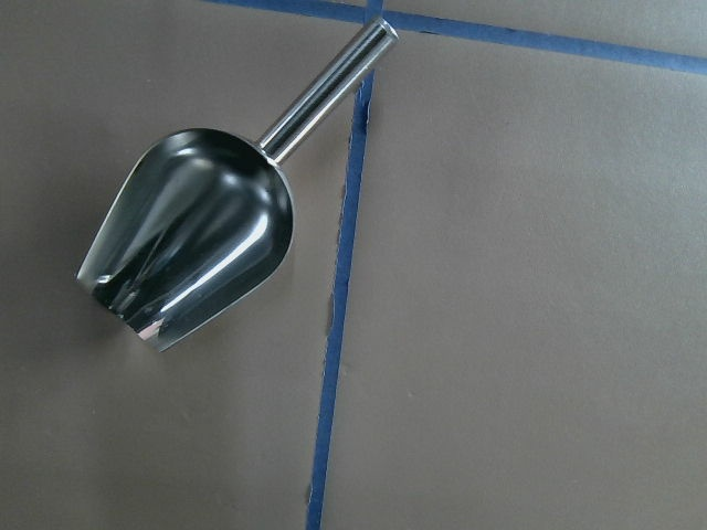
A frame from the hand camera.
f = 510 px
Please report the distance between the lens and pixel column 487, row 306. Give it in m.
Roughly 0.347 m
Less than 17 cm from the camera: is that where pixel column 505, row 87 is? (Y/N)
N
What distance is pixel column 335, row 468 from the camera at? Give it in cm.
Roughly 35.5 cm
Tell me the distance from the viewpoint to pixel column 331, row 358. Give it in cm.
Roughly 34.5 cm
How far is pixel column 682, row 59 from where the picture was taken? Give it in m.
Roughly 0.333 m
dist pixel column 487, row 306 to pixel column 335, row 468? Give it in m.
Roughly 0.154 m
